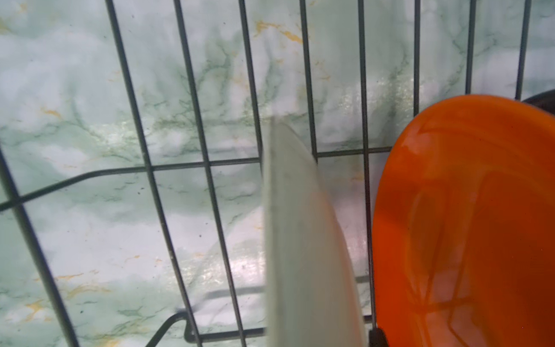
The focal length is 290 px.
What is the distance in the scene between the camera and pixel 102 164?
0.605 feet

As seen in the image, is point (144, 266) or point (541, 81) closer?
point (541, 81)

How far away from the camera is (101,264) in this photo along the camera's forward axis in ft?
0.66

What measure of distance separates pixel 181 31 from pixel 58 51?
6.1cm

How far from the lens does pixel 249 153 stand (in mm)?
173

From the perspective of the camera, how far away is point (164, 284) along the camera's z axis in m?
0.20

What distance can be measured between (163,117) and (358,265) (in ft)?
0.47

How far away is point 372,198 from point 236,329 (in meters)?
0.12

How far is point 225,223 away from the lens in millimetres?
185

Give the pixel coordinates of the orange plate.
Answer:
[537,265]

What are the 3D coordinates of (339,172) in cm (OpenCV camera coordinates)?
(3.8, -0.1, 16.8)

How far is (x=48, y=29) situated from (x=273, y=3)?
110mm

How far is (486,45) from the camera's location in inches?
5.55

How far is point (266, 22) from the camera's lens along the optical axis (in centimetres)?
15.5

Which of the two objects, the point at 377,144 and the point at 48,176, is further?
the point at 48,176

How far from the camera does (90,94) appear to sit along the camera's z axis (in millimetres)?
176

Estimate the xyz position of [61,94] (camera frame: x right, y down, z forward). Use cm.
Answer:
(-10.7, -3.7, 17.8)

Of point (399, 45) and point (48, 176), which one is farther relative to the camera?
point (48, 176)

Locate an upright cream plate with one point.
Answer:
(313, 288)
